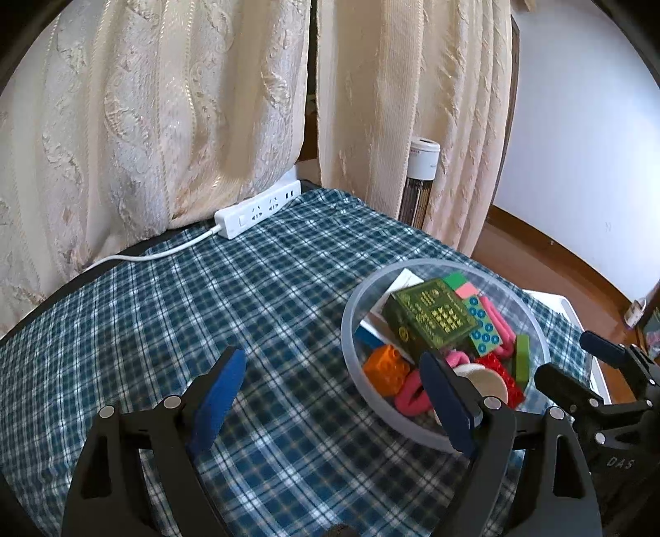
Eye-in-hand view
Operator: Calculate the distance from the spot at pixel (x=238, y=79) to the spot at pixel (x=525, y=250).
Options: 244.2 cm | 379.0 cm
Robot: 244.2 cm
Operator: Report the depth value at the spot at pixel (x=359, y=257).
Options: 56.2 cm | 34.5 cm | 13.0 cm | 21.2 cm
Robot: 34.5 cm
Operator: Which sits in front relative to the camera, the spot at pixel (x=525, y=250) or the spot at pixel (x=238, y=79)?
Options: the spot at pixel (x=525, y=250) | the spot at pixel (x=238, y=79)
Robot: the spot at pixel (x=238, y=79)
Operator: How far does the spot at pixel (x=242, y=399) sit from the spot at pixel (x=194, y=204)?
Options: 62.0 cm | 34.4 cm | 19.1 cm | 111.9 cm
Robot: 34.4 cm
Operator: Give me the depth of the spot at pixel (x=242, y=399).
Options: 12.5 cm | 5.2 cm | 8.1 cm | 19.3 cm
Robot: 19.3 cm
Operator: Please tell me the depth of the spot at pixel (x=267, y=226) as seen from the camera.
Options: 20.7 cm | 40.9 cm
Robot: 40.9 cm
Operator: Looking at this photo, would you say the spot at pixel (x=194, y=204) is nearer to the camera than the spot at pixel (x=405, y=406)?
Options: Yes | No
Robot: No
